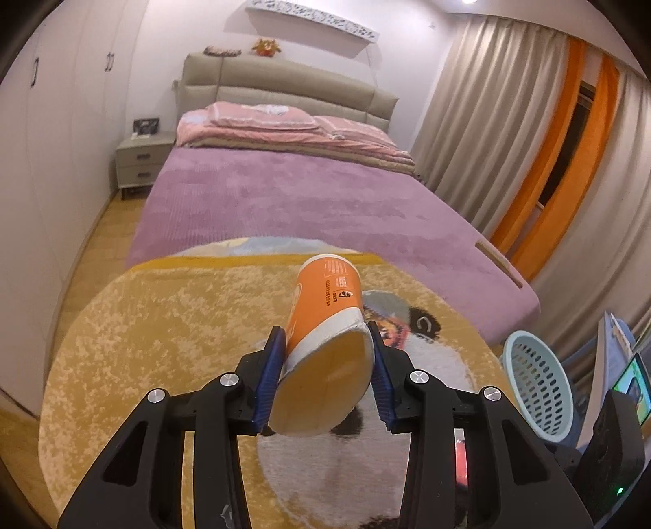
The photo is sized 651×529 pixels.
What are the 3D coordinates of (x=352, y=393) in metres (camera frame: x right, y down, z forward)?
(0.011, 0.054, 0.100)

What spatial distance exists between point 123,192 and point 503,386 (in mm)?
2282

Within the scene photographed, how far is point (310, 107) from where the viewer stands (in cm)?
169.0

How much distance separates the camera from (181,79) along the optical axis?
1221 mm

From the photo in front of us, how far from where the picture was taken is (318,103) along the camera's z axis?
5.622ft

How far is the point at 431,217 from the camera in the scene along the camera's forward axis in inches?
48.34

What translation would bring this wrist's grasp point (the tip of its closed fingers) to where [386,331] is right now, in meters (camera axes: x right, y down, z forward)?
(0.067, 0.033, 0.135)

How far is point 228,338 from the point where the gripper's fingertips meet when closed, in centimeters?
14.1

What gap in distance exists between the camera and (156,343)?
0.20m

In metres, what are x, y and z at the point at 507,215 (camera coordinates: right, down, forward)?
(1.455, -0.439, 1.595)

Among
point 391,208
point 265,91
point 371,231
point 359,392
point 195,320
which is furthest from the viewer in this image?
point 265,91

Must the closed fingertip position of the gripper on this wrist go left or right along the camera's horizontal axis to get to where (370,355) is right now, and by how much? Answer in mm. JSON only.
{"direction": "right", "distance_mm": 18}

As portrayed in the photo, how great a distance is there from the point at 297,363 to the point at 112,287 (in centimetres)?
26.5

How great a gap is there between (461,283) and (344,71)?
208.2cm

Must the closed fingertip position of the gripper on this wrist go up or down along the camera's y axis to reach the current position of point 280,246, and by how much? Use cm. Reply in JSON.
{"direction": "up", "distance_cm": 6.9}

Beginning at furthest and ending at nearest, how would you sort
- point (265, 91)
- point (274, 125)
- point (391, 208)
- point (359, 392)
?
point (265, 91)
point (274, 125)
point (391, 208)
point (359, 392)

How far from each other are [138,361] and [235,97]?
189.0 centimetres

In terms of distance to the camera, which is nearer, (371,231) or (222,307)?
(222,307)

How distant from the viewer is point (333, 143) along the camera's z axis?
4.790 feet

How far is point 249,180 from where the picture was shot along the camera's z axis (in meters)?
0.94

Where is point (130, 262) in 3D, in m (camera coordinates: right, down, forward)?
(-0.478, -0.018, 0.477)

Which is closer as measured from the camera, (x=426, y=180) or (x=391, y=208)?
(x=391, y=208)

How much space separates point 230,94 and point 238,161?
855 millimetres

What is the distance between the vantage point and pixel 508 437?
48 millimetres

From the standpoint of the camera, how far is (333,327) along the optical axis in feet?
0.32

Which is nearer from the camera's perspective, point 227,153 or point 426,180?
point 227,153

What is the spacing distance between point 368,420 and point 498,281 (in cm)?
103.2
